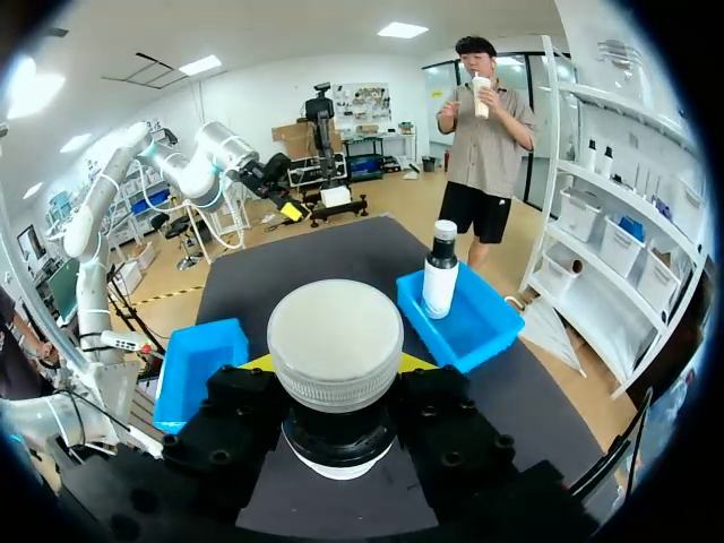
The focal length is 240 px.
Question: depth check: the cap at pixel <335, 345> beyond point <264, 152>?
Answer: No

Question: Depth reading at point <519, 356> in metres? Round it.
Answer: 0.3m

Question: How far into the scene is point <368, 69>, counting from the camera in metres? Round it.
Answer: 3.4m

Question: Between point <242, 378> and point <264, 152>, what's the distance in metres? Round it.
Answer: 4.5m

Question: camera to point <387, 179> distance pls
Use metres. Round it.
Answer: 3.9m

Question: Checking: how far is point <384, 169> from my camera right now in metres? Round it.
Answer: 4.2m

